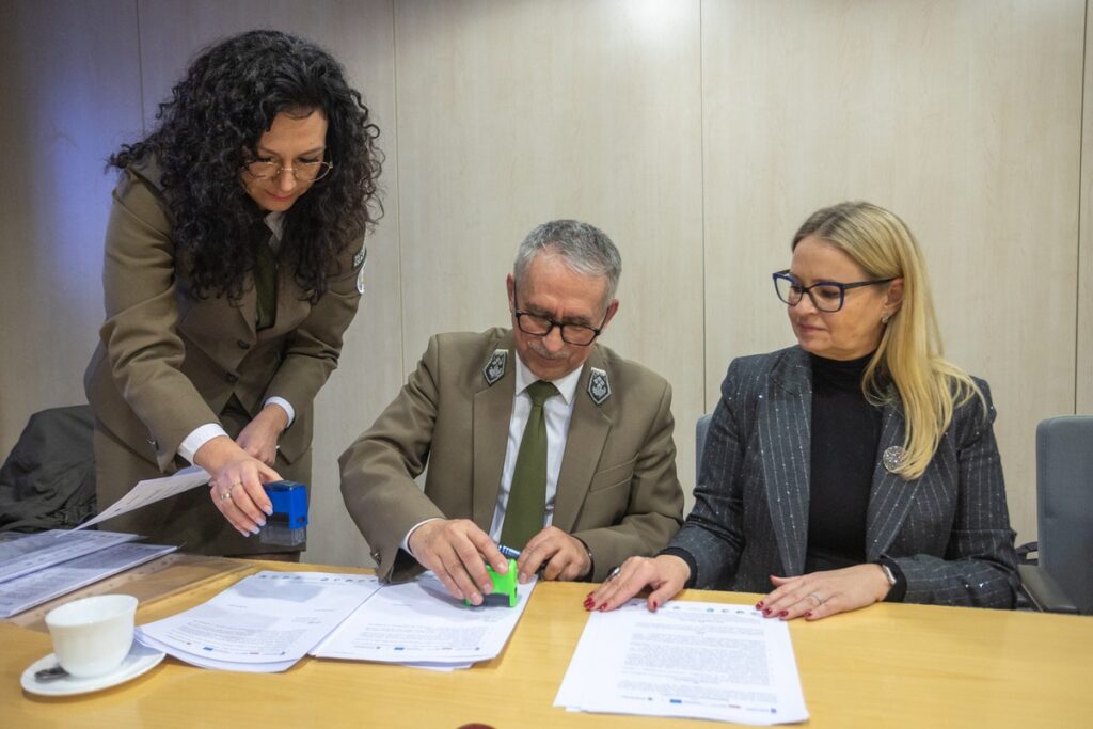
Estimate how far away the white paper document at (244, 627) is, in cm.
133.8
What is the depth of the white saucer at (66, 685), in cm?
112.8
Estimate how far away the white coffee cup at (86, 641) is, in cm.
113.3
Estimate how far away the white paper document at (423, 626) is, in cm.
129.8
